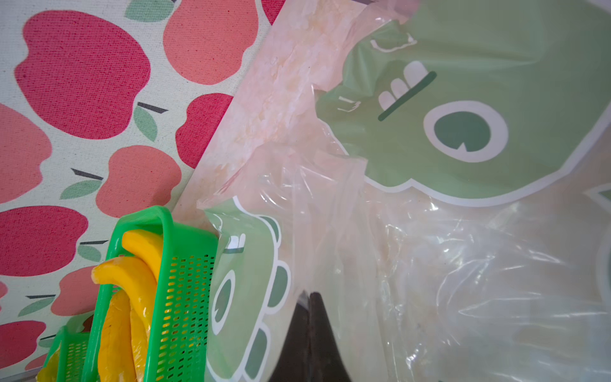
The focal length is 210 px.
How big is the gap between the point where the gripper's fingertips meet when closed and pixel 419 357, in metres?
0.139

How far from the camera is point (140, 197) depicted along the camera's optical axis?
482 millimetres

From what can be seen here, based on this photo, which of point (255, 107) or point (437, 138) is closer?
point (437, 138)

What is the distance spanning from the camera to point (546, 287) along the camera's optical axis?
0.445ft

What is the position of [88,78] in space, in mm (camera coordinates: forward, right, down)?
(331, -336, -156)

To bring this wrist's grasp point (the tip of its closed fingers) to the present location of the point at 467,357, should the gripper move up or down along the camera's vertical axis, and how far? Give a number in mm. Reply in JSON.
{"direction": "down", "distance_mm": 63}

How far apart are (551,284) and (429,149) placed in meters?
0.108

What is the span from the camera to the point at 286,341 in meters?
0.068

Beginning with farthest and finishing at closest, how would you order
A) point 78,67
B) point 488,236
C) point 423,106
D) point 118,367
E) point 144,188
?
point 144,188, point 78,67, point 118,367, point 488,236, point 423,106

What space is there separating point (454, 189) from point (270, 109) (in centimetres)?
27.6

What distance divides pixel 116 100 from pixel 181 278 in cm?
30.6

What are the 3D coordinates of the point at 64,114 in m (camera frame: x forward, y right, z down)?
(0.342, -0.385, -0.107)

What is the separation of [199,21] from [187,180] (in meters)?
0.309

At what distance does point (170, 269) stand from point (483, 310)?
32.0cm

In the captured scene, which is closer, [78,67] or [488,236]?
[488,236]

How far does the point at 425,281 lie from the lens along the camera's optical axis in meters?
0.175

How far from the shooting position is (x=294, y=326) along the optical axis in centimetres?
7.4

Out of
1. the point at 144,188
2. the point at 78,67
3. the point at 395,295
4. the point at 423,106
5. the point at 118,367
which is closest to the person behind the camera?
the point at 423,106

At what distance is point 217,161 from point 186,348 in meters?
0.275

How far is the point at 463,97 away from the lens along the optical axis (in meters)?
0.113

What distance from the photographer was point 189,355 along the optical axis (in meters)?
0.274

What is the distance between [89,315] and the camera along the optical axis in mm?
596

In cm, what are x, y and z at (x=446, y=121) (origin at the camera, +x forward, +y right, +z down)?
(12.8, 8.5, -3.6)

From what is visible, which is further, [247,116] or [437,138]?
[247,116]

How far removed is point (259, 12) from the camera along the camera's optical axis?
386 mm

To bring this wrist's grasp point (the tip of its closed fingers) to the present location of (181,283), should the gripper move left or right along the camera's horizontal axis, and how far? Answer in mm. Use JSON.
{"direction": "left", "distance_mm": 162}

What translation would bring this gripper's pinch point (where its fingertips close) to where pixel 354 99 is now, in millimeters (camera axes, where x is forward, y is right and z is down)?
(55, 34, -108)
